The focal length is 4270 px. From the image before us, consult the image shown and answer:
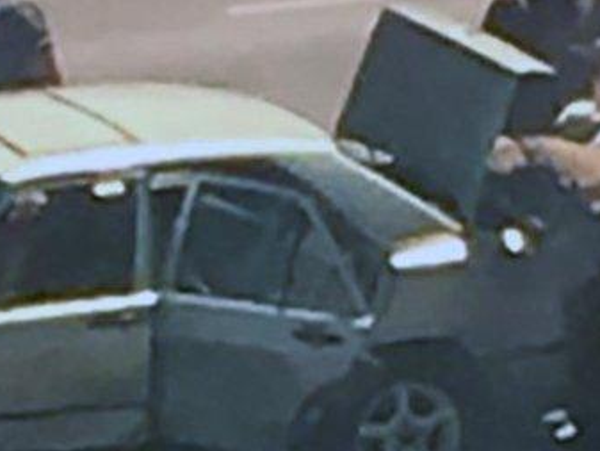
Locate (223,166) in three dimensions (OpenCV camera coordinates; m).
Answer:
(-0.24, -0.18, 13.24)

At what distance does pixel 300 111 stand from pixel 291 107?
41 millimetres

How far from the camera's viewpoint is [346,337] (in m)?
13.1

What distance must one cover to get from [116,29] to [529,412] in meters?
5.50

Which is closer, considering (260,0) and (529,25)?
(529,25)

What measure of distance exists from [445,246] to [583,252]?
1.50 ft

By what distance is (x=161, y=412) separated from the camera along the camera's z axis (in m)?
13.2

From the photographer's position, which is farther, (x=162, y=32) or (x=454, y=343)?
(x=162, y=32)

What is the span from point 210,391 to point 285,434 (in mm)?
267

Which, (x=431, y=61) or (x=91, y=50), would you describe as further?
(x=91, y=50)

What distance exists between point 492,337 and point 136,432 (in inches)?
44.9

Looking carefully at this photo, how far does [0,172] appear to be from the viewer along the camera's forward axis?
42.9ft

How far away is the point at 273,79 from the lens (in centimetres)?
1785

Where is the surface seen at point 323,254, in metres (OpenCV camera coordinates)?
(0.07, 0.09, 13.22)

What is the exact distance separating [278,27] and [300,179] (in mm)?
5372

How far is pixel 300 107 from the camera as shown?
57.0ft

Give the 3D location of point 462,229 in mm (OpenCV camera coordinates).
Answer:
(505, 11, 13387)

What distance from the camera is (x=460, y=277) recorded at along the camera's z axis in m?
13.2

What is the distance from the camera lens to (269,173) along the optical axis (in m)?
13.3

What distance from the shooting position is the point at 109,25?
1861 cm

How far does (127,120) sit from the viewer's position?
13.5 meters
